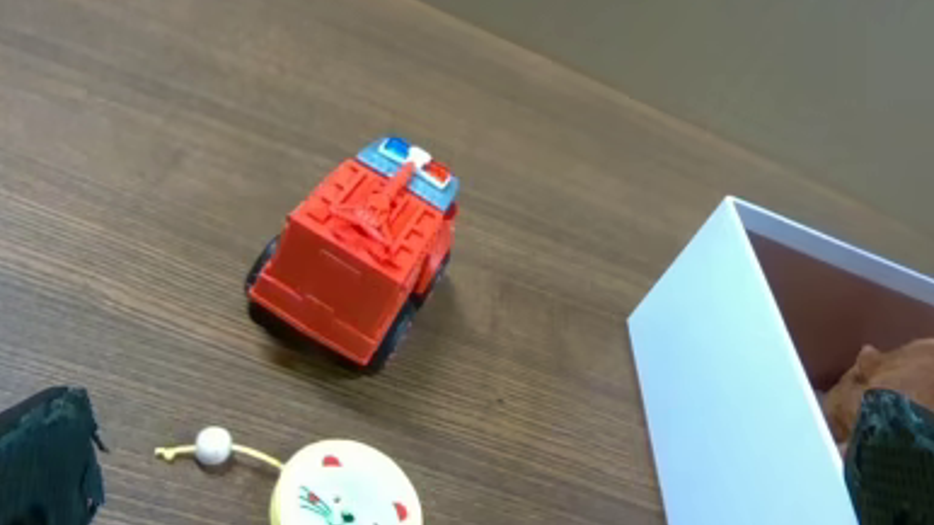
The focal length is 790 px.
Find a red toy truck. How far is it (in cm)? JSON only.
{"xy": [347, 269], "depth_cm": 27.0}
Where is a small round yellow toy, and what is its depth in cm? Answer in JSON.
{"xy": [347, 521], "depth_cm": 25.1}
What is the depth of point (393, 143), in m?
0.321
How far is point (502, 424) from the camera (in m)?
0.321
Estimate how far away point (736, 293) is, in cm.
32.2
